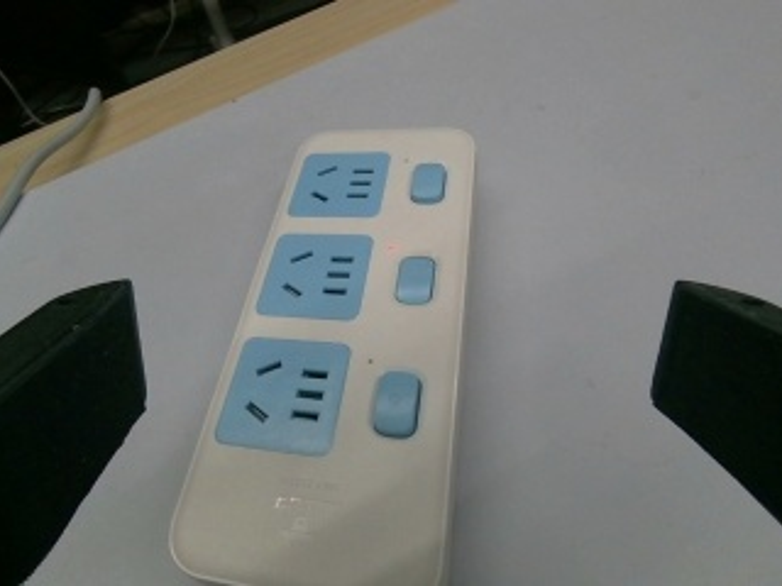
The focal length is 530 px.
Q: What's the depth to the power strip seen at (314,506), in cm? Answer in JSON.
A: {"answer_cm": 13.2}
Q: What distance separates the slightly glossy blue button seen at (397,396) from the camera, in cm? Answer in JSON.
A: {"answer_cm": 14.3}
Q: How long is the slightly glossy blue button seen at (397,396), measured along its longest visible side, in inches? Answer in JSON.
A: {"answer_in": 0.7}
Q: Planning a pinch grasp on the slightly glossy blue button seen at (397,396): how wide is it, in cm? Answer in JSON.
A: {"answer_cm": 1.2}
